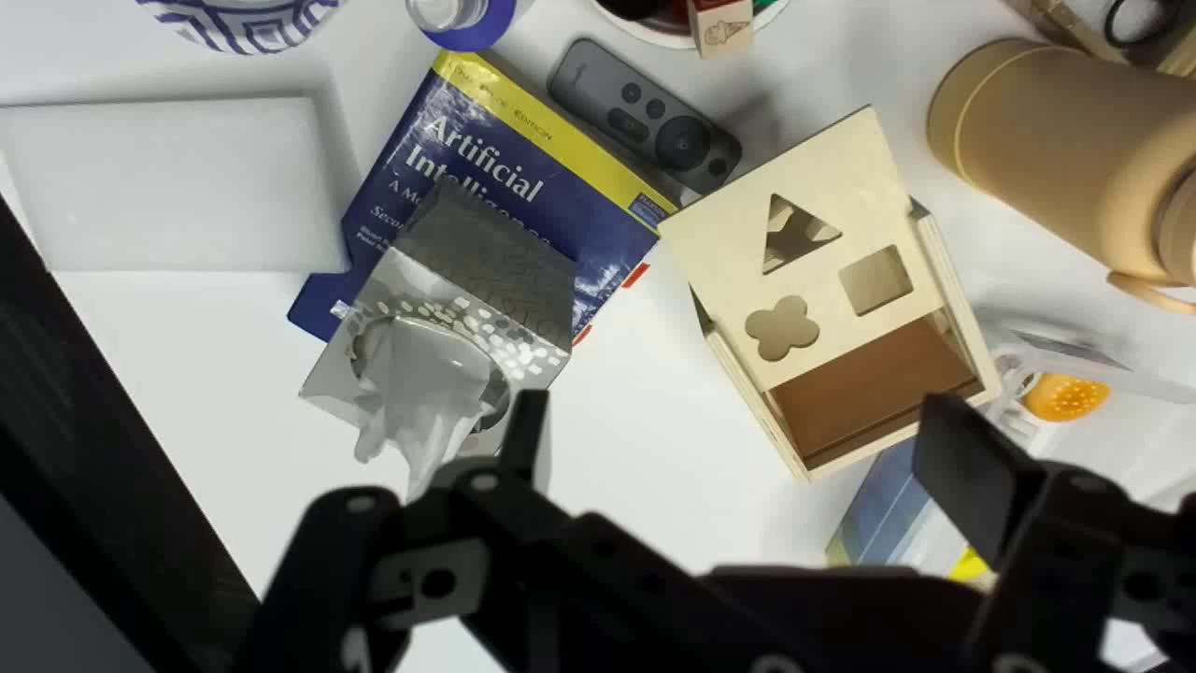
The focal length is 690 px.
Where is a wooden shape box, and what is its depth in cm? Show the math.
Position in the image: (821, 252)
Edge pixels: (720, 360), (940, 245)
Span in the image = √((940 − 720)² + (360 − 245)²) = 248 px
True span ≈ 13.7 cm
Depth = focal length × true span ÷ span in the image = 690 × 13.7 ÷ 248 = 38.1 cm
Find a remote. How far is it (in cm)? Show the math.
Position in the image: (644, 118)
Edge pixels: (625, 145), (665, 88)
Span in the image = √((665 − 625)² + (145 − 88)²) = 70 px
True span ≈ 4.5 cm
Depth = focal length × true span ÷ span in the image = 690 × 4.5 ÷ 70 = 44.4 cm
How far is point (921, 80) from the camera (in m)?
0.46
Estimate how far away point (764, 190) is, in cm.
37.3
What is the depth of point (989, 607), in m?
0.08
